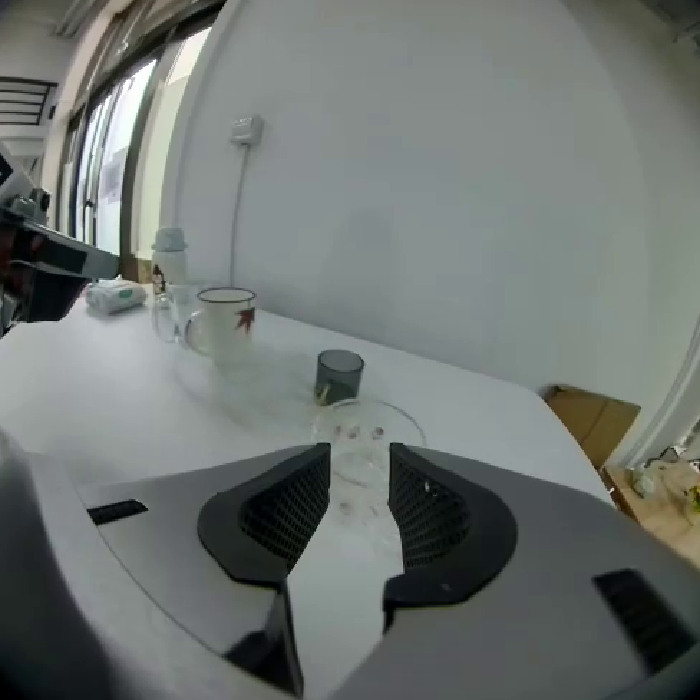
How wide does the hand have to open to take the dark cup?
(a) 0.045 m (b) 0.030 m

(a) 0.045 m

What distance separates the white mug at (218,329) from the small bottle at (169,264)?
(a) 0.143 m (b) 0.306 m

(b) 0.306 m

